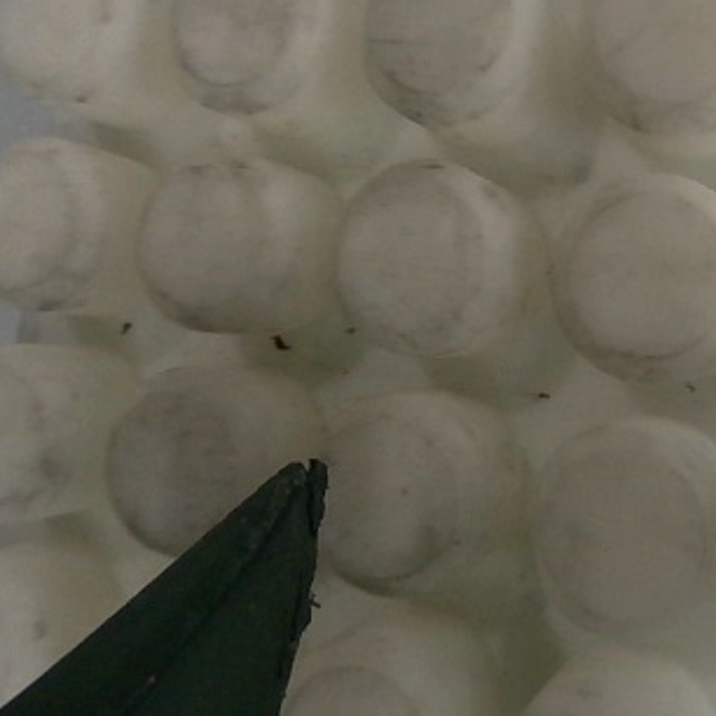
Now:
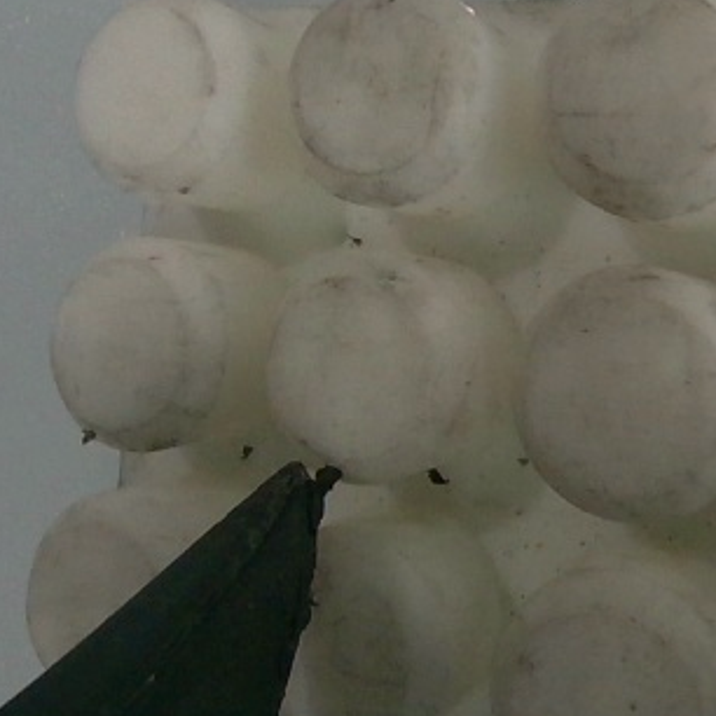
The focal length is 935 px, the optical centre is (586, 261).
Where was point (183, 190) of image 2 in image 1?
[80, 100]
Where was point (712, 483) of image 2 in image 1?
[473, 325]
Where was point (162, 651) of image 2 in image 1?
on the gripper
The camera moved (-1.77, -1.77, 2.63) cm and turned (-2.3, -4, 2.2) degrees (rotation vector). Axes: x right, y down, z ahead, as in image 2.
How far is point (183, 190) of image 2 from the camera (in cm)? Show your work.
In image 1: (80, 100)
Lens distortion: small
With the camera's turn undone = (80, 100) rotated by (2.3, 4, -2.2) degrees = (152, 85)
Shift in y = 85 − 190 = -105 px
Pixels from centre = 85 − 261 = -176 px
Depth = (focal length × move down − pixels from centre × move ahead) ÷ shift = (935 × (-1.77) − (-176) × 2.63) ÷ (-105) = (-1654.95 − (-462.88)) ÷ (-105) = -1192.07 ÷ (-105) = 11.4 cm
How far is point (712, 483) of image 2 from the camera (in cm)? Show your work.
In image 1: (473, 325)
Lens distortion: small
With the camera's turn undone = (473, 325) rotated by (2.3, 4, -2.2) degrees = (541, 290)
Shift in y = 290 − 483 = -193 px
Pixels from centre = 290 − 261 = 29 px
Depth = (focal length × move down − pixels from centre × move ahead) ÷ shift = (935 × (-1.77) − 29 × 2.63) ÷ (-193) = (-1654.95 − 76.27) ÷ (-193) = -1731.22 ÷ (-193) = 9.0 cm
